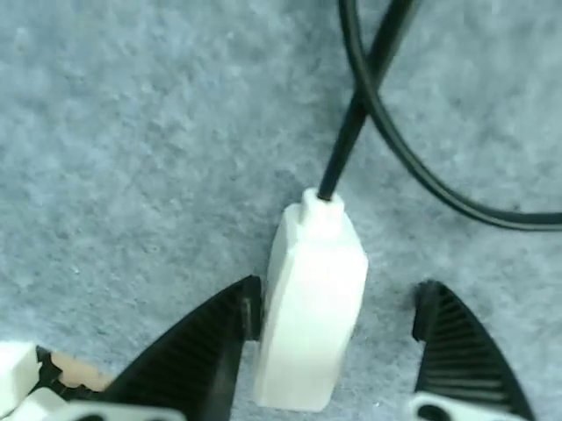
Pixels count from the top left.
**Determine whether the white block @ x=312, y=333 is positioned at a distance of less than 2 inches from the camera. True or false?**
False.

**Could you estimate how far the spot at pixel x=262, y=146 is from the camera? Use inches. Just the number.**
4.0

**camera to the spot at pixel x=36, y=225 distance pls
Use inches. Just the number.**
5.0

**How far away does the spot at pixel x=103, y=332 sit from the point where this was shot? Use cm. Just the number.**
15.0

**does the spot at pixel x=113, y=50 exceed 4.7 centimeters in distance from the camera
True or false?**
True.

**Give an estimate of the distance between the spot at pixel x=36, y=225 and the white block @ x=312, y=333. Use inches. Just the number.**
3.8

